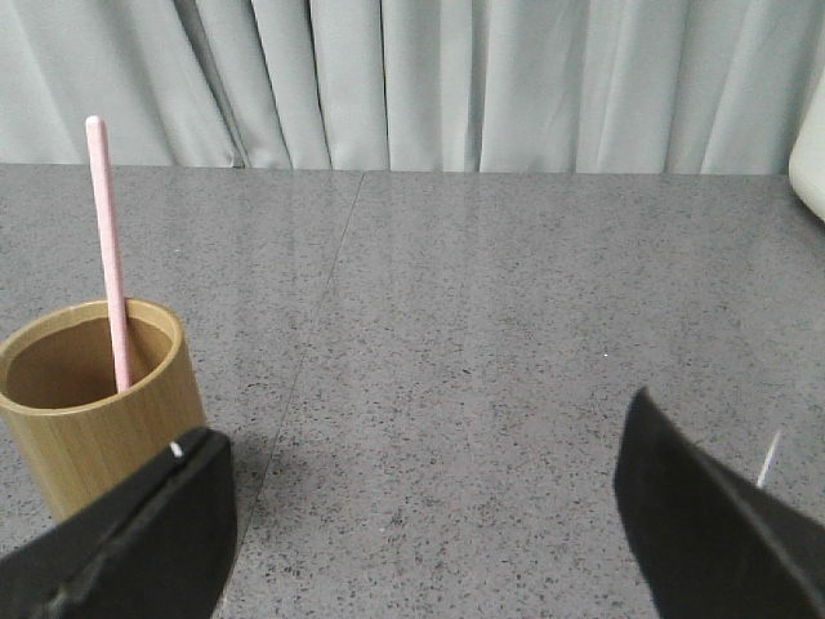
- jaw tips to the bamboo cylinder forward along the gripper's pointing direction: 12.8 centimetres
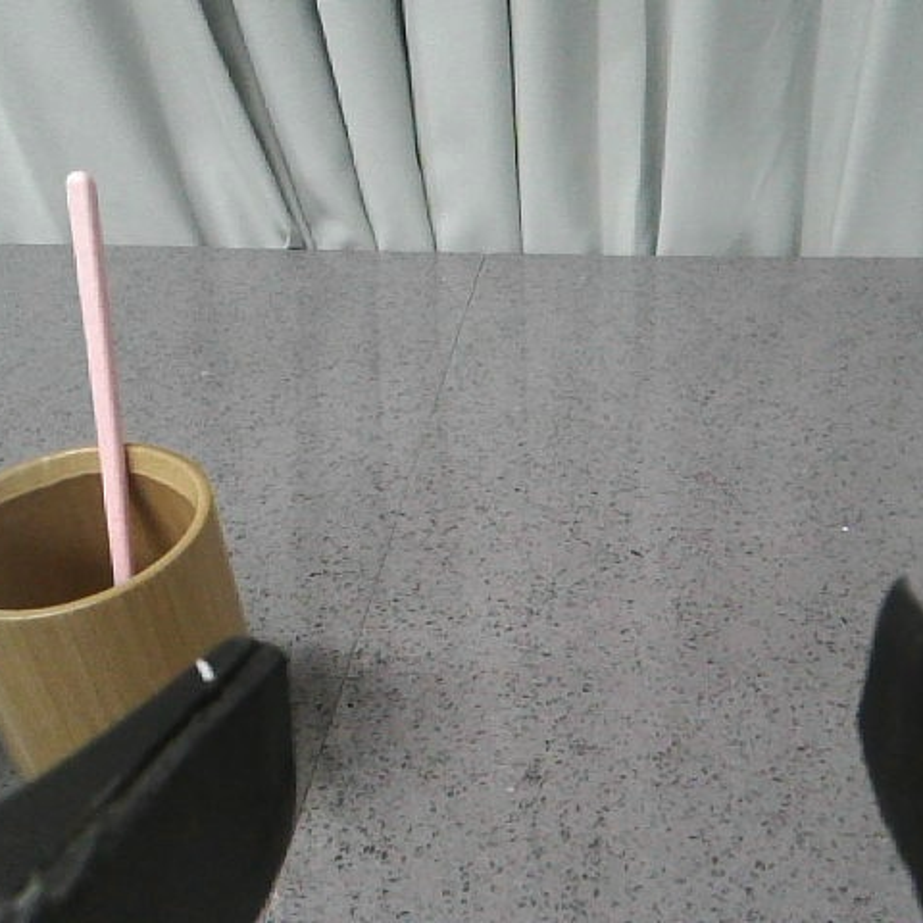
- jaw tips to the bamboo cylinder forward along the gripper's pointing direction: 12.7 centimetres
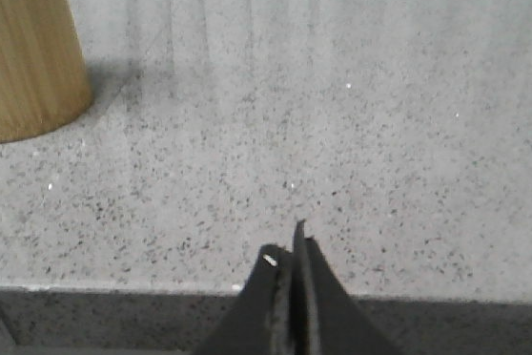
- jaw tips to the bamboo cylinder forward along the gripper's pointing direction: 14.7 centimetres
